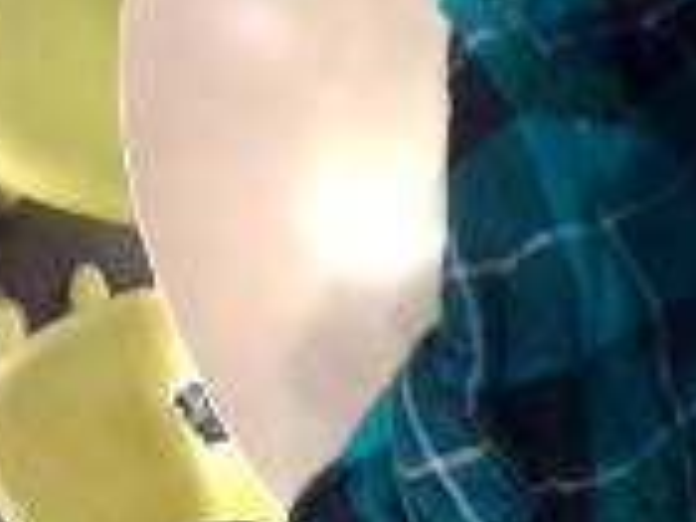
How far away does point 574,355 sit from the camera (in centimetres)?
5.7

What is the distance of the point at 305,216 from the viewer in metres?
0.151

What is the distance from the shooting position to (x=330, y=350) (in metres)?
0.150

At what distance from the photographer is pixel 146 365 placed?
626 mm

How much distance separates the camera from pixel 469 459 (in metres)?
0.058

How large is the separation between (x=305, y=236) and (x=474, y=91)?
0.093 meters

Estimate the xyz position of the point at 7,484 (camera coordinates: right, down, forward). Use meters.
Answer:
(-0.537, 0.328, 0.371)

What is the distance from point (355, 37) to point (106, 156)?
289 millimetres

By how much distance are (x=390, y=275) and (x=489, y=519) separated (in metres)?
0.092

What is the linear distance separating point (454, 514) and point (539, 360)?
0.033 m

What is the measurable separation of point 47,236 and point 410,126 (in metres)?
2.366

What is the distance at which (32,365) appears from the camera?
0.442 meters

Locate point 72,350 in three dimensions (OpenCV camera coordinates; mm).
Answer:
(-447, 131, 499)

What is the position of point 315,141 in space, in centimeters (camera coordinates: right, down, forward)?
(-1.2, -4.8, 14.7)

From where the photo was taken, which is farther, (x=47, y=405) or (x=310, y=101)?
(x=47, y=405)

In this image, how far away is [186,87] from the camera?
174 mm

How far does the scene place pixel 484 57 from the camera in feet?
0.232

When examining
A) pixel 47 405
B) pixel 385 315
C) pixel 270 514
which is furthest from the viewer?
pixel 270 514

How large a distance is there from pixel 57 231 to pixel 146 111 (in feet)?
6.855

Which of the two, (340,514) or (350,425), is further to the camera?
(350,425)

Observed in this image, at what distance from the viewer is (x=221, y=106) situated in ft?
0.542

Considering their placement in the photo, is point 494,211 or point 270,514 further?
point 270,514

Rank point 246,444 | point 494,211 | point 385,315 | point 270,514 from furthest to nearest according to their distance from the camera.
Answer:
point 270,514, point 246,444, point 385,315, point 494,211
